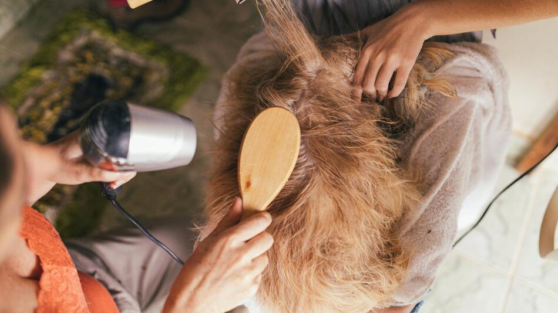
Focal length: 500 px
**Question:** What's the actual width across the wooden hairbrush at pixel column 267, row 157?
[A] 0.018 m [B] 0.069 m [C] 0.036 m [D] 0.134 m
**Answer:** B

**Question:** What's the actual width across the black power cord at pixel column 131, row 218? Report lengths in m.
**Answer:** 0.006 m

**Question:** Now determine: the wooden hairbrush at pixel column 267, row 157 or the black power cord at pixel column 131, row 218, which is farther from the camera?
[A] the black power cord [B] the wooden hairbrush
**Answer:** A

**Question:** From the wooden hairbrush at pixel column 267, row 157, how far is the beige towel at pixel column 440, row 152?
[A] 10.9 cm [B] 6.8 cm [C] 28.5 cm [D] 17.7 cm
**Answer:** C

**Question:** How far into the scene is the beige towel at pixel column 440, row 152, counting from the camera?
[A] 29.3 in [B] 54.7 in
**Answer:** A

